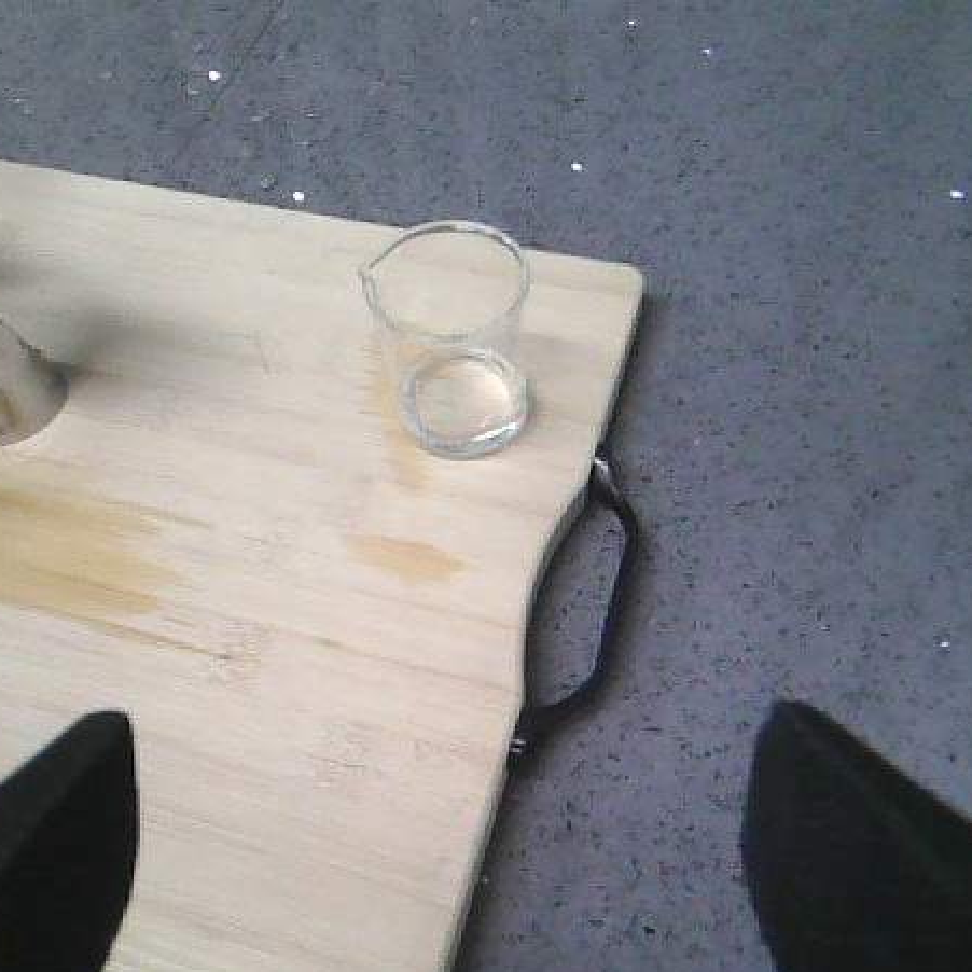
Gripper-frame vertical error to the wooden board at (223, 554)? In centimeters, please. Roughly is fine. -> 6 down
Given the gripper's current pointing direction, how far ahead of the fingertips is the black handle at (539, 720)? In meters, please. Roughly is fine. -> 0.15
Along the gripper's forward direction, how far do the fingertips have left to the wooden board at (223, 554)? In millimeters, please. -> 201
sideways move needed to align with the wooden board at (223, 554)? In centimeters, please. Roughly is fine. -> 7 left
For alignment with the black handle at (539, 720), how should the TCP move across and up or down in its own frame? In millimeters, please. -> 24 right; 92 down
